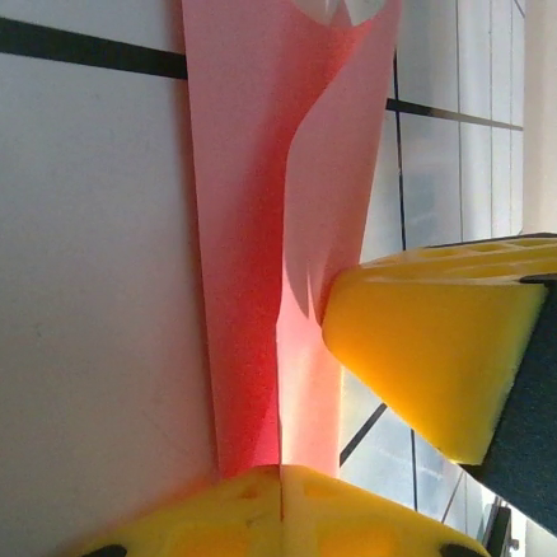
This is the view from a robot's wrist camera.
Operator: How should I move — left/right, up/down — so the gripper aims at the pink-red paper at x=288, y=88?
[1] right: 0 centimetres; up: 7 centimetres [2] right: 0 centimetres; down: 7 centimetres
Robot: 1
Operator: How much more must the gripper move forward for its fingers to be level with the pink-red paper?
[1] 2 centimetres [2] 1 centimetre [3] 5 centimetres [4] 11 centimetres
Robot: 3
